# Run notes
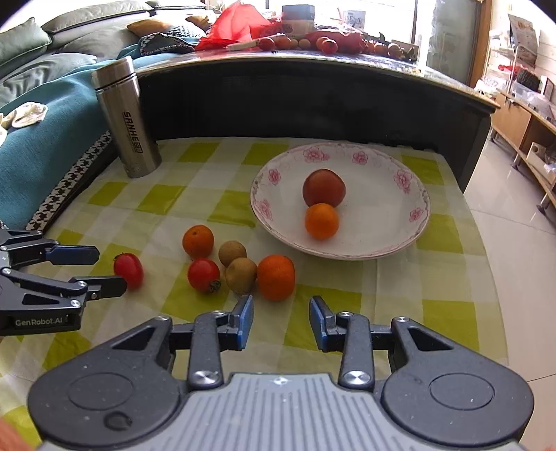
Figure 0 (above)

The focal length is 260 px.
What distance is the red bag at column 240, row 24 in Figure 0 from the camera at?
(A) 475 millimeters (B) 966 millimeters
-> (A)
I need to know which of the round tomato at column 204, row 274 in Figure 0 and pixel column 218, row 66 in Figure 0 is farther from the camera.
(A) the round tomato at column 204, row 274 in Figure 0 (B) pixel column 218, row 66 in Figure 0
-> (B)
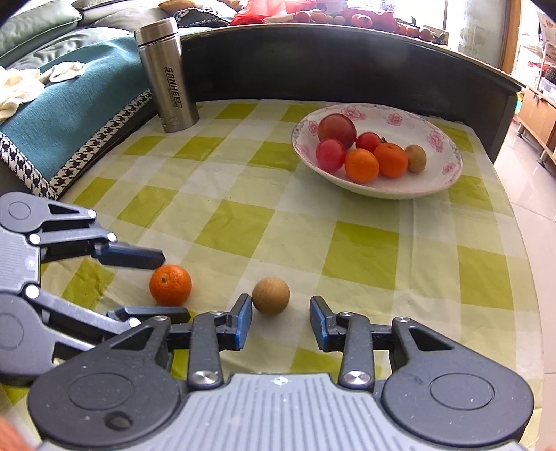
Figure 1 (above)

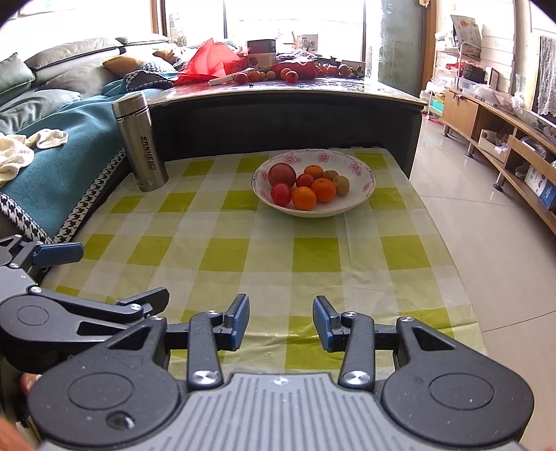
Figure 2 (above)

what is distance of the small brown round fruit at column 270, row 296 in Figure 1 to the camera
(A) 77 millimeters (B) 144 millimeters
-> (B)
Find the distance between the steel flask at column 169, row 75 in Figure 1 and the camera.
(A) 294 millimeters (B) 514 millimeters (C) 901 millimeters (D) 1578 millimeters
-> (A)
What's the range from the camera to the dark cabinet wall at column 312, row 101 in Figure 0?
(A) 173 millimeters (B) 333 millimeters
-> (B)
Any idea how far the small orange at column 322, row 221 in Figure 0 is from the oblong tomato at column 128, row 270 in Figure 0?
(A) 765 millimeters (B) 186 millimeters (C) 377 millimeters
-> (B)
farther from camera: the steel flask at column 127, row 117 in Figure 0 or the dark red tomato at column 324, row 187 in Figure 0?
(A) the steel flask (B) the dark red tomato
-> (A)
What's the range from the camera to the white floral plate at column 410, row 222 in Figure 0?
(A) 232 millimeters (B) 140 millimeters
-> (A)
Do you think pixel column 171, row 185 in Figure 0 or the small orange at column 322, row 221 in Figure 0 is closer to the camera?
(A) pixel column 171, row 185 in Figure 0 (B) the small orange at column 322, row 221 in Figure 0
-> (B)
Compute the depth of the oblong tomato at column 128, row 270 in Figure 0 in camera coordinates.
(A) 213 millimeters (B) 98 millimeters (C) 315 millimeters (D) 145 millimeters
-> (A)
